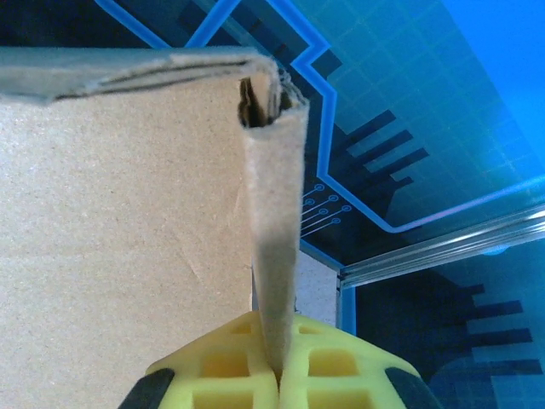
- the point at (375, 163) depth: 50.4 cm
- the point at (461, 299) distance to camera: 57.5 cm
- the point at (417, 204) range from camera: 56.4 cm
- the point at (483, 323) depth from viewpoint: 53.2 cm
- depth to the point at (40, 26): 39.2 cm
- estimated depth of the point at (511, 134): 43.2 cm
